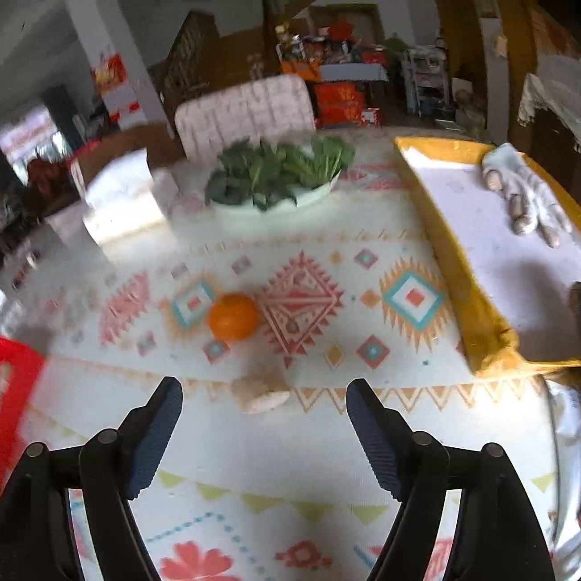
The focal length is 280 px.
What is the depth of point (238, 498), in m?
0.131
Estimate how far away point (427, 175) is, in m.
0.272
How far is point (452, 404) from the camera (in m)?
0.129
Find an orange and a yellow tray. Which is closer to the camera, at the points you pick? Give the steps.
Orange: at (233, 317), depth: about 18.5 cm
Yellow tray: at (491, 343), depth: about 11.1 cm
Compare the depths: 11.1 < 18.5
Closer: yellow tray
